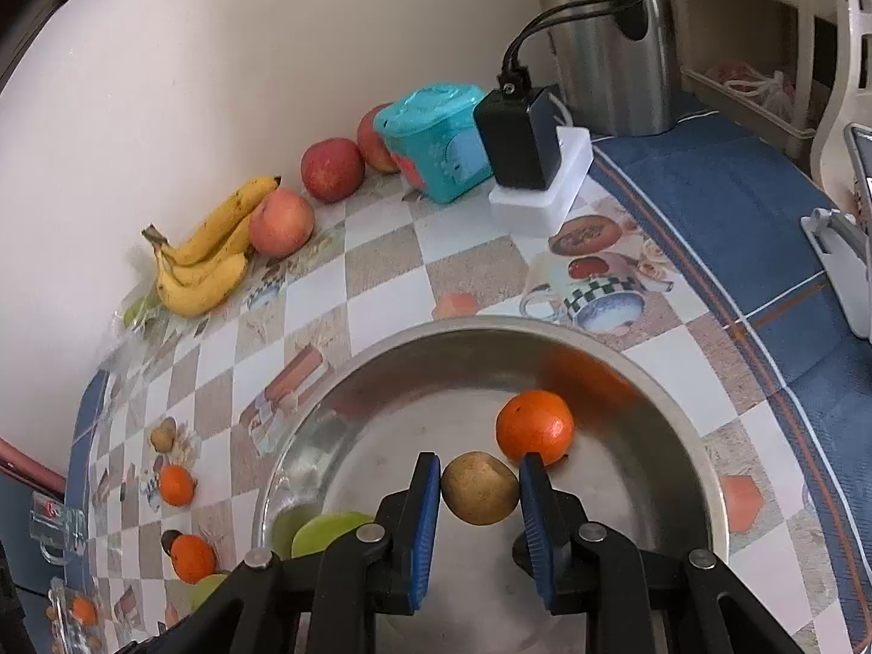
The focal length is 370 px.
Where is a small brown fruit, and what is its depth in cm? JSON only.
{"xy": [481, 488], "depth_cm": 11.0}
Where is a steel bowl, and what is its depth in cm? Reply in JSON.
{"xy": [676, 437], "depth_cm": 13.3}
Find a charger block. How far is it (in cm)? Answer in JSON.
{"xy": [526, 136], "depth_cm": 18.6}
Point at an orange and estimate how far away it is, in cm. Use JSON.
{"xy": [535, 428], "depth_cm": 15.5}
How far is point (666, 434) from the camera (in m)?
0.138
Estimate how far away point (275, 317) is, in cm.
29.5
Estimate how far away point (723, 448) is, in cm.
14.9
